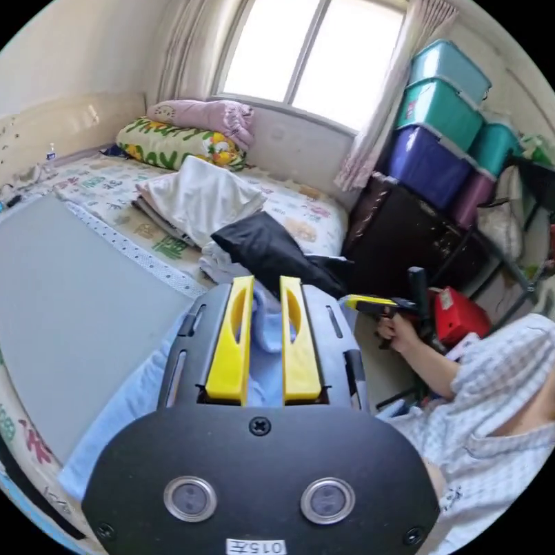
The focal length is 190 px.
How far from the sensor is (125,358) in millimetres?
279

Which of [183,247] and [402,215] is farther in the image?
[402,215]

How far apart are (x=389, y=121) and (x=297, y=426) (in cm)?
157.6

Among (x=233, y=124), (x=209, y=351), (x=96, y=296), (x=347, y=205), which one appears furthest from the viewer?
(x=347, y=205)

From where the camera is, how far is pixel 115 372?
252 mm

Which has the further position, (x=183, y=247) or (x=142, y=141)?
(x=142, y=141)

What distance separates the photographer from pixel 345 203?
1.518 metres

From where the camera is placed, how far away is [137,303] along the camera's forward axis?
0.363m

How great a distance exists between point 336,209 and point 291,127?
0.800m

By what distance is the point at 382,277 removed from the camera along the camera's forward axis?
3.721 feet

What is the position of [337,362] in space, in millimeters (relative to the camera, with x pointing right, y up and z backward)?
(24, -34, -71)

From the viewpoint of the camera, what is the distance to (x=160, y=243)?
21.36 inches

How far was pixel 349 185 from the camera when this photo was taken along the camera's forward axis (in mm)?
1292

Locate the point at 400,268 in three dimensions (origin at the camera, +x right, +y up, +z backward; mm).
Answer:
(766, 54, -1065)

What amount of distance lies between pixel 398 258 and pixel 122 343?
4.267 ft

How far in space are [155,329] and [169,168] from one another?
1166mm

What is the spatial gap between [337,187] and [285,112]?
2.549 ft

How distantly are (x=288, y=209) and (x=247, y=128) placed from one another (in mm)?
888

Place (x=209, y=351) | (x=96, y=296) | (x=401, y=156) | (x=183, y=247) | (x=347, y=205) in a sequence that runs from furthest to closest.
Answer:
1. (x=347, y=205)
2. (x=401, y=156)
3. (x=183, y=247)
4. (x=96, y=296)
5. (x=209, y=351)

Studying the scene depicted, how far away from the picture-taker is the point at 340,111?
48.50 inches

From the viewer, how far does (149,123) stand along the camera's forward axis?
1022 millimetres

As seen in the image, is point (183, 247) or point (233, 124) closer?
point (183, 247)

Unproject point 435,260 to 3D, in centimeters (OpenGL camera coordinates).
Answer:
(97.2, 10.2, -96.1)
